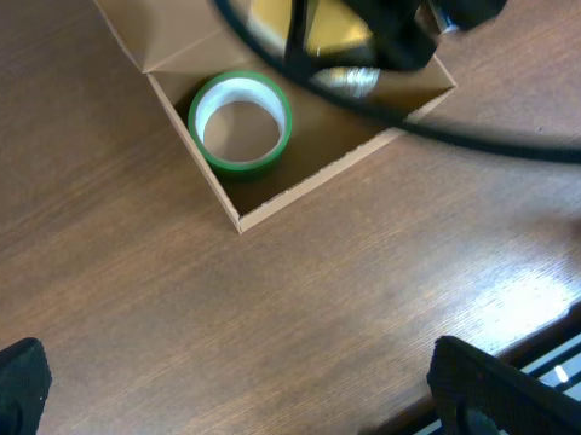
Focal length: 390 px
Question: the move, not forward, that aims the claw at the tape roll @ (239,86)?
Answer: Correction is 0.5 centimetres left and 2.2 centimetres up.

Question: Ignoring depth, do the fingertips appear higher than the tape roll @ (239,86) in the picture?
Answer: No.

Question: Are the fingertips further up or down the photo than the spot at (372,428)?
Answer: In the photo, the fingertips appear further up.

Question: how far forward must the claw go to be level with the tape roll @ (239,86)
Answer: 30.7 centimetres along the approach axis.

